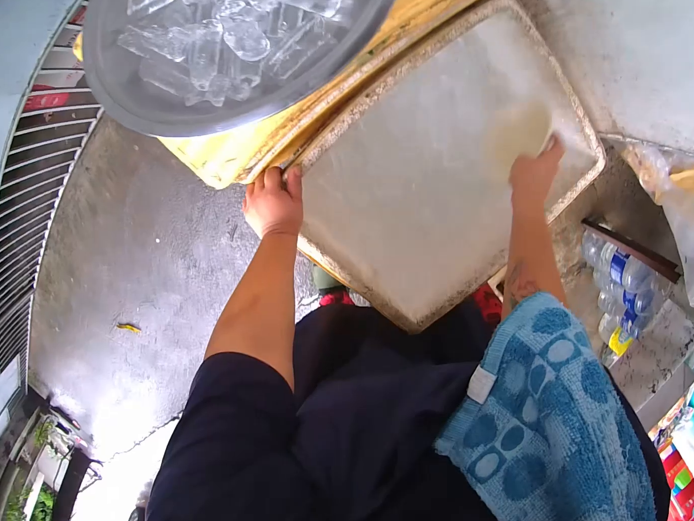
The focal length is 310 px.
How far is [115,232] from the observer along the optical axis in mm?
928

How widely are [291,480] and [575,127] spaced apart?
68.6 centimetres

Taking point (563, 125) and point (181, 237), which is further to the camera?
point (181, 237)

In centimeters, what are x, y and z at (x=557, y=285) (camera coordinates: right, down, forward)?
(26.6, 3.0, 32.7)

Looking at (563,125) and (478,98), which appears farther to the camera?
(478,98)

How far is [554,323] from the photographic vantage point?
0.171 meters

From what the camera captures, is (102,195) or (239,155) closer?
(239,155)

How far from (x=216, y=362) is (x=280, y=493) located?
142mm

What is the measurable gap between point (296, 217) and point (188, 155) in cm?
18.7

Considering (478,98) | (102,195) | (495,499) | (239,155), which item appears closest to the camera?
(495,499)

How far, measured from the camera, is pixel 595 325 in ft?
3.741

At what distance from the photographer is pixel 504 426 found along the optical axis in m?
0.171

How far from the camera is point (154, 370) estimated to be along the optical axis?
1309 millimetres

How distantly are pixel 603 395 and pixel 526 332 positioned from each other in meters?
0.073

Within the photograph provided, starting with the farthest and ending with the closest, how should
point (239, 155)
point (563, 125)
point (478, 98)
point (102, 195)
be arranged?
1. point (102, 195)
2. point (478, 98)
3. point (563, 125)
4. point (239, 155)

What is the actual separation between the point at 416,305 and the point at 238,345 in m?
0.430

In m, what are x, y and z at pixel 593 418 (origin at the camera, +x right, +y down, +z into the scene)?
(0.131, 0.085, 0.110)

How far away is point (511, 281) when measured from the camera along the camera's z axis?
358 mm

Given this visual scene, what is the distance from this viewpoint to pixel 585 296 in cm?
108.0

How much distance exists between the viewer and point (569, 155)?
1.564 feet

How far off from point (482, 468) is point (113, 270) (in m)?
1.328

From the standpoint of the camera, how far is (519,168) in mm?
364

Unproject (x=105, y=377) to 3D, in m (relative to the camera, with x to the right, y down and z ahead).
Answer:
(-1.496, 0.675, 1.350)
